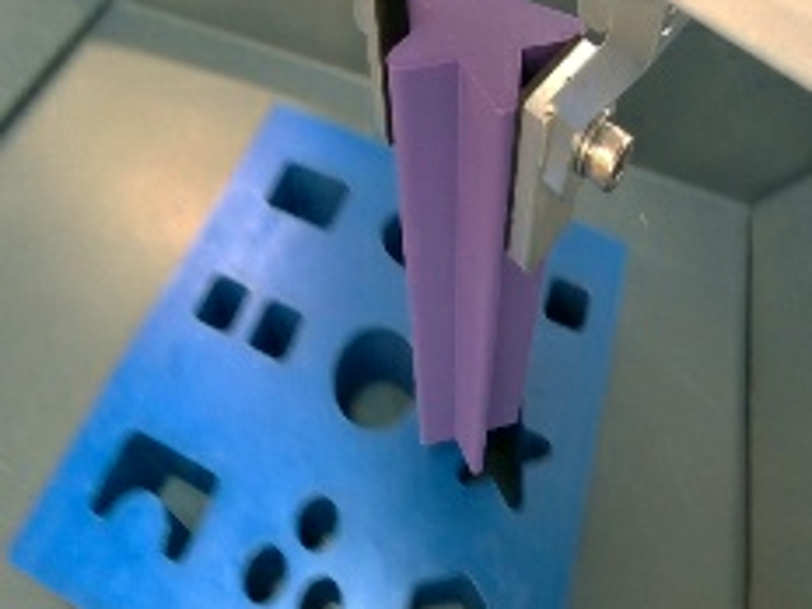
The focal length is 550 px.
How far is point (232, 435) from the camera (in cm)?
25.9
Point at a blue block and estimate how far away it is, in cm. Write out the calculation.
Pixel: (243, 474)
Endpoints: (126, 355), (577, 539)
Size in pixels = √((577 − 126)² + (539 − 355)²) = 487 px
Actual size ≈ 23.0 cm
Depth = focal length × actual size / size in pixels = 550 × 23.0 / 487 = 26.0 cm
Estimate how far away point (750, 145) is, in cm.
36.4
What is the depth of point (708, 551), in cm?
29.0
